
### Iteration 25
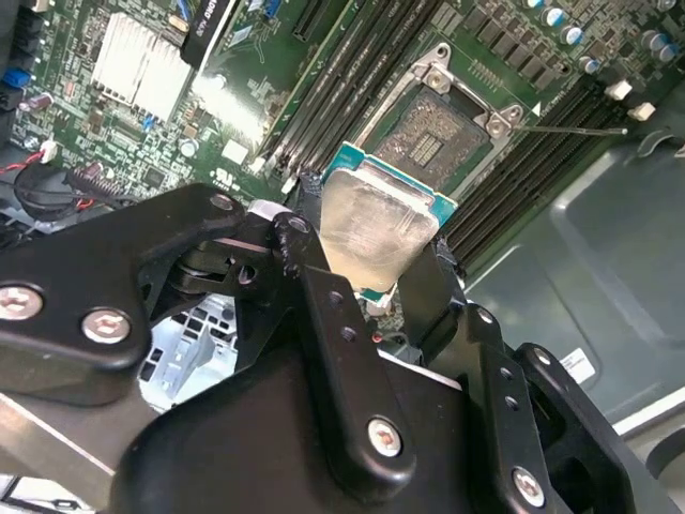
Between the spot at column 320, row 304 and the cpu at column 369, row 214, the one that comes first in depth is the spot at column 320, row 304.
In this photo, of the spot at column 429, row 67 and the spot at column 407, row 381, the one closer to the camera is the spot at column 407, row 381.

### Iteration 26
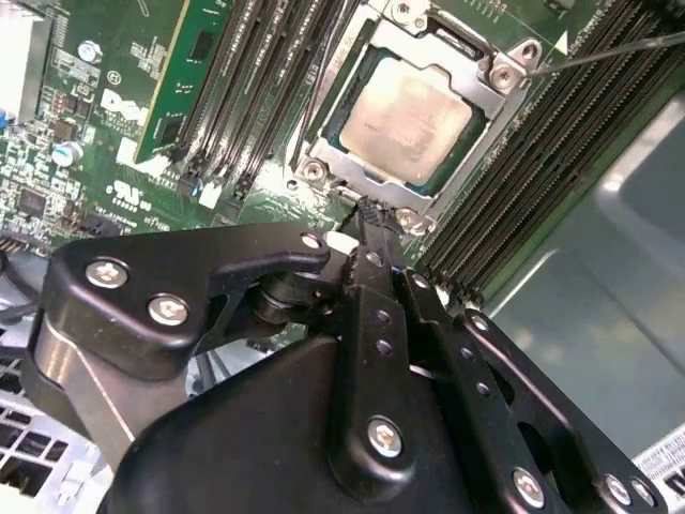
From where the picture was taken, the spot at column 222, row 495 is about 0.050 m away.
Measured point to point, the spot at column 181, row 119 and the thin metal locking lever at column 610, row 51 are 0.165 m apart.
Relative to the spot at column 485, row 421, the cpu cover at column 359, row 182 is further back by 0.108 m.
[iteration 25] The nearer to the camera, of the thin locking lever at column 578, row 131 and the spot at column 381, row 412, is the spot at column 381, row 412.
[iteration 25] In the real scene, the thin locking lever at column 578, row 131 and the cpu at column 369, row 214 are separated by 0.177 m, point to point.
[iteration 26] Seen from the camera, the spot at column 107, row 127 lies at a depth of 0.178 m.
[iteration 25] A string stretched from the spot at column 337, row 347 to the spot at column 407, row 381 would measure 0.020 m.
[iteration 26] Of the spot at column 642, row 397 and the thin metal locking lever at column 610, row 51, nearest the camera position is the spot at column 642, row 397.
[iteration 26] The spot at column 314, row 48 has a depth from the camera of 0.161 m.
